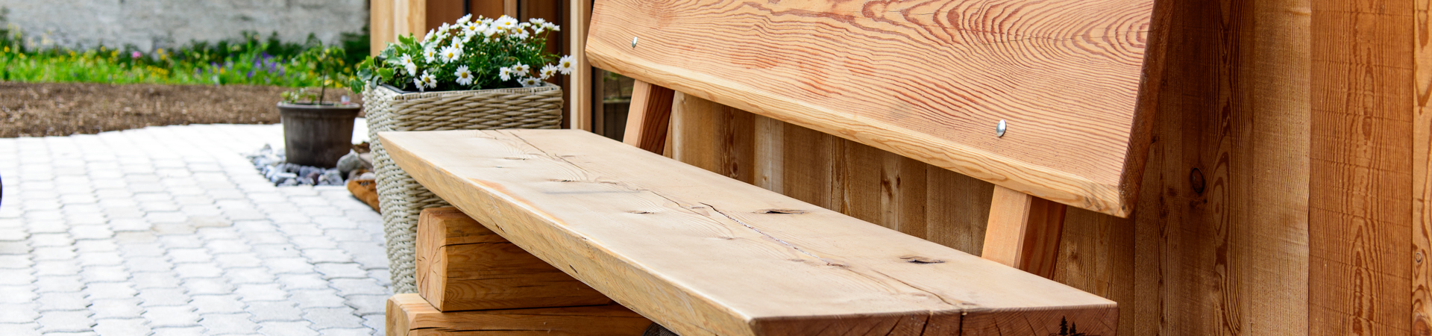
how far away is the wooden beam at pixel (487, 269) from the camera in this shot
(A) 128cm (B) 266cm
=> B
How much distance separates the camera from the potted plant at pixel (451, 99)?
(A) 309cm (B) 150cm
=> A
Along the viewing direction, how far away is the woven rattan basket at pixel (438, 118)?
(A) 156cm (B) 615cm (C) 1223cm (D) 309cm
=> D
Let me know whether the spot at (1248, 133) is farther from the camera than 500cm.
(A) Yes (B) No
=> B
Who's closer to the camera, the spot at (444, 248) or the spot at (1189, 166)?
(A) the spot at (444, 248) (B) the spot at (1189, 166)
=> B
